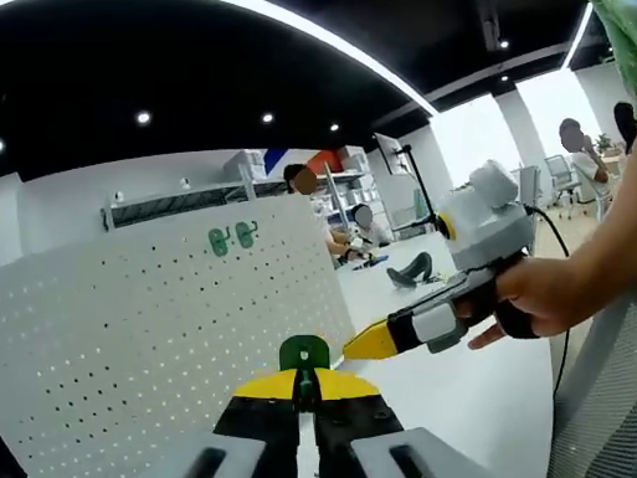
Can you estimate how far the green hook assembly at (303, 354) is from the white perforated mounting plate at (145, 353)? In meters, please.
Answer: 0.280
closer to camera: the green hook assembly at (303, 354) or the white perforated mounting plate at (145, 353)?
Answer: green hook assembly
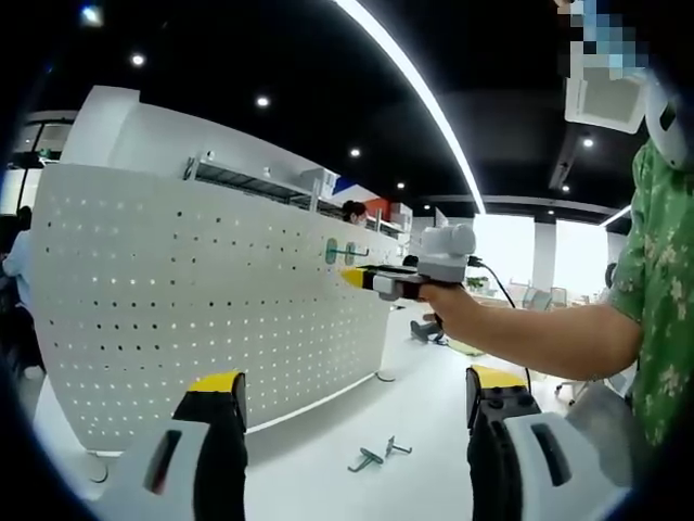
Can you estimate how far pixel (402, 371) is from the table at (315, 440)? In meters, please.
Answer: 0.376
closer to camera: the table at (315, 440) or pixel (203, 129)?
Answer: table at (315, 440)
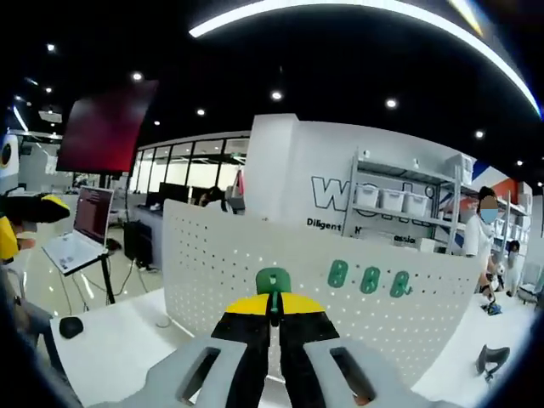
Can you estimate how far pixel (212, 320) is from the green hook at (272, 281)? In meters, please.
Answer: 0.334
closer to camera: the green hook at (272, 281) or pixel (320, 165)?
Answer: green hook at (272, 281)
